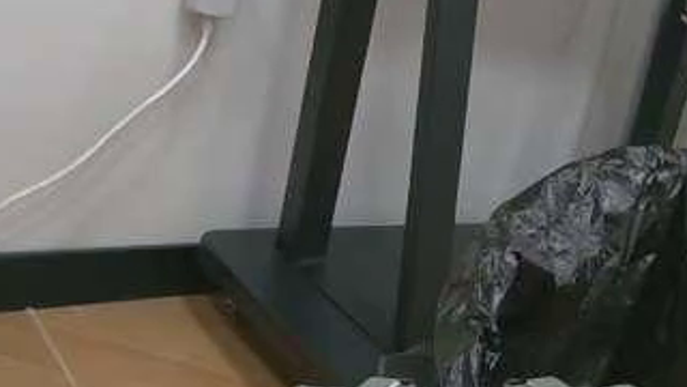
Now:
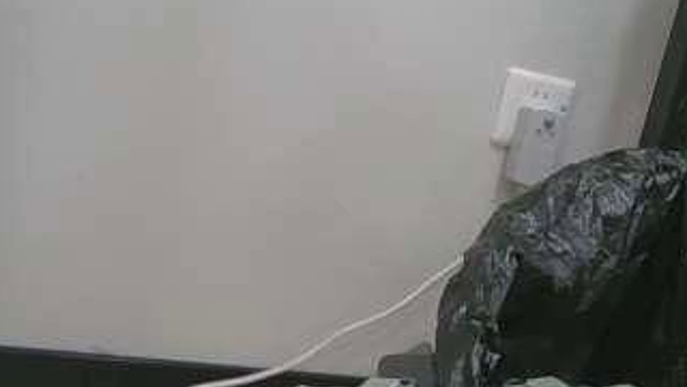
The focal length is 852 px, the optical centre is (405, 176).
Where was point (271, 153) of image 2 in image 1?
out of view
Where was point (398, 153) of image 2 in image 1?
out of view
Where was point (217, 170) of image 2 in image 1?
out of view
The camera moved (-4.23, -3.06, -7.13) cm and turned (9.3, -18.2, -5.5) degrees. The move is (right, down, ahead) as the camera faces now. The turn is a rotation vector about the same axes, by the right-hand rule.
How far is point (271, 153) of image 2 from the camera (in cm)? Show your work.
Same point in image 1: out of view, so can't triangulate
Depth by eye ~ 86.1 cm
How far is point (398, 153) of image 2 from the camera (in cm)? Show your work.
Same point in image 1: out of view, so can't triangulate
Depth by eye ~ 90.1 cm
